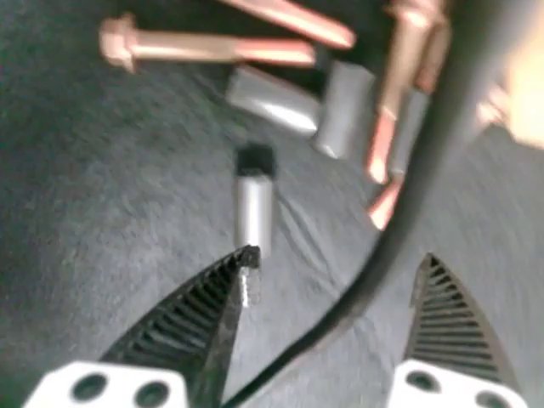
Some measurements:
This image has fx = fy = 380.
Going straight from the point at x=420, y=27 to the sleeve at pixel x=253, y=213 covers four inches.
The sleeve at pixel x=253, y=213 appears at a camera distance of seven inches.
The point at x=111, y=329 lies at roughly seven inches from the camera.
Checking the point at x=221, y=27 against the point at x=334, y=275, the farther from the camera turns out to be the point at x=334, y=275.
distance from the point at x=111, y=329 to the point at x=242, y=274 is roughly four inches
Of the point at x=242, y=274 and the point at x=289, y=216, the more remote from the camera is the point at x=289, y=216.
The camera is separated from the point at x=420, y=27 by six inches.
